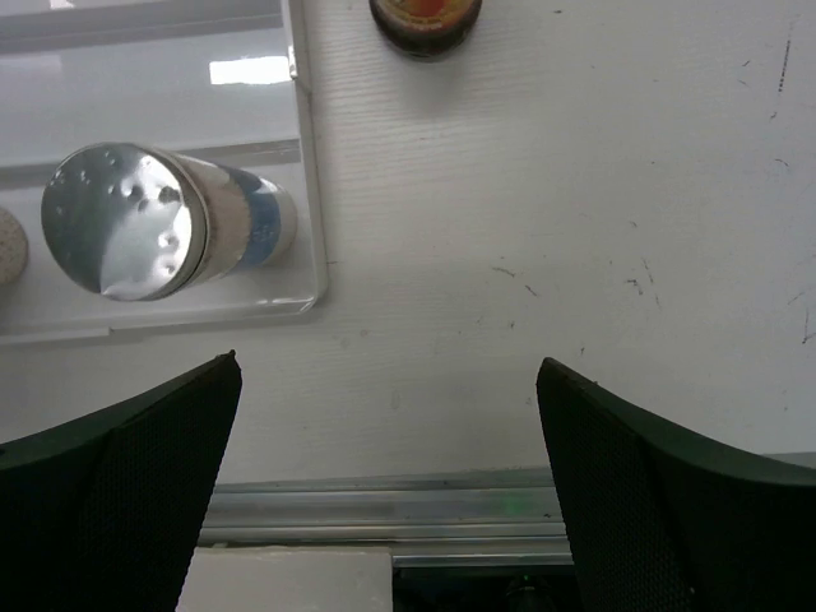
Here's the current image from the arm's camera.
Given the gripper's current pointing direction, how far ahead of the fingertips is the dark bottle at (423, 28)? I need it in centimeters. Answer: 20.4 centimeters
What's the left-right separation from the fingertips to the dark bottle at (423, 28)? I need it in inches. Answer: 0.5 inches right
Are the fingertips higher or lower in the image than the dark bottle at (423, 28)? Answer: lower
